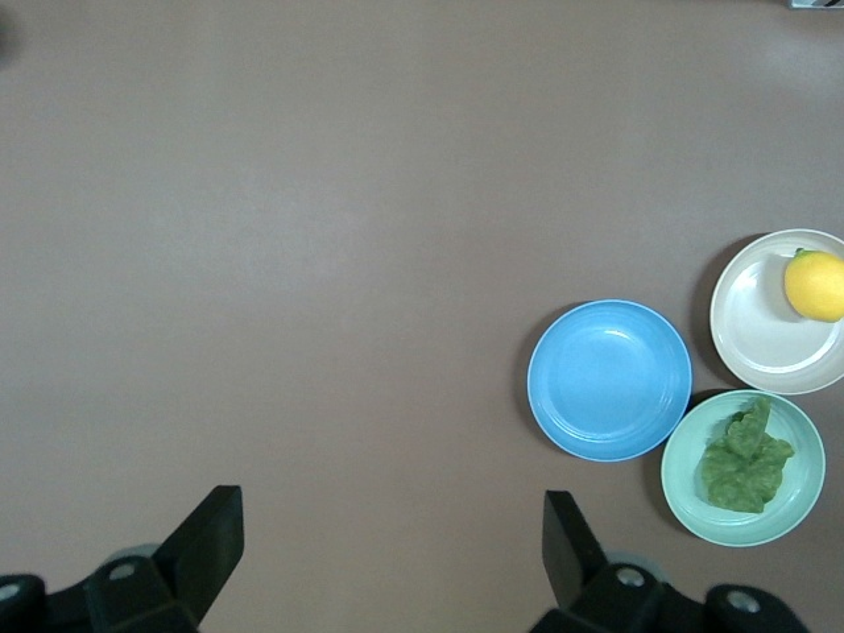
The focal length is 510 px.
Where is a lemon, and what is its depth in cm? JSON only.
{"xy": [816, 285], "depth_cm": 56.2}
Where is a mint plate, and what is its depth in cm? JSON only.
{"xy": [791, 521], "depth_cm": 62.6}
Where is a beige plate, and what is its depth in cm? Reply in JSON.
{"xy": [758, 331], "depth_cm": 61.9}
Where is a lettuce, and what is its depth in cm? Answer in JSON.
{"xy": [745, 456], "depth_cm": 62.4}
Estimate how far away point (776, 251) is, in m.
0.61
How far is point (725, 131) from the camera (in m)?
0.61
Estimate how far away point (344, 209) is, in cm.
62.8
